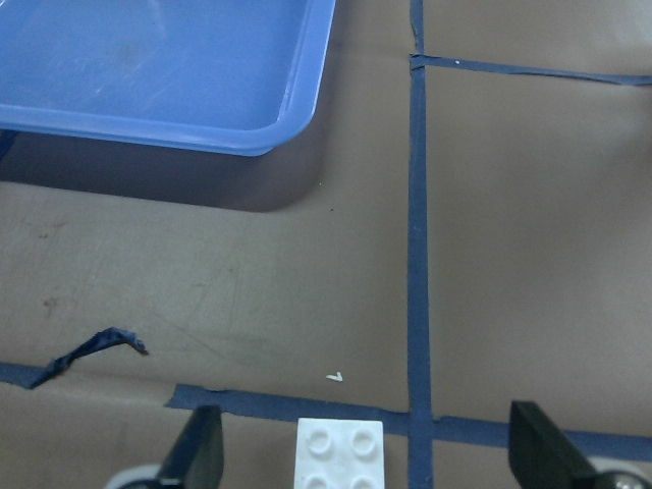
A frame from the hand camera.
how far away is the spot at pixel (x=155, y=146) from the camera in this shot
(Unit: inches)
10.1 inches or so.
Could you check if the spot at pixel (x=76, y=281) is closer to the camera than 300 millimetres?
yes
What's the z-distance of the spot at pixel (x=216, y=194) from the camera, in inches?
Looks like 9.5 inches.
